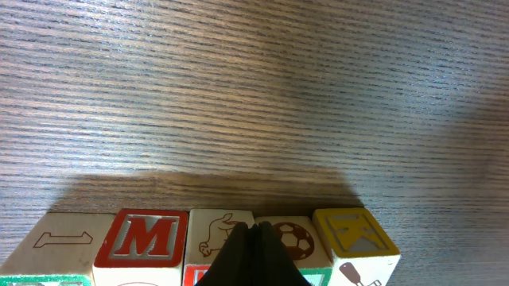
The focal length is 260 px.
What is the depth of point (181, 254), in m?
0.10
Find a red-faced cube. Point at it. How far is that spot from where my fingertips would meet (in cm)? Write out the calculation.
Where the fingertips would meet: pixel (252, 235), depth ≈ 9.5 cm
Red-faced cube: pixel (138, 259), depth ≈ 9.2 cm
Ahead = object depth - fingertip depth = 9.2 - 9.5 = -0.3 cm
Right of the fingertips ≈ -4.1 cm
Down from the fingertips ≈ 0.8 cm
Straight-line distance = √(ahead² + right² + down²) = √((-0.3)² + (-4.1)² + 0.8²) = 4.2 cm
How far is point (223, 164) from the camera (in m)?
0.11
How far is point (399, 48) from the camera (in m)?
0.10
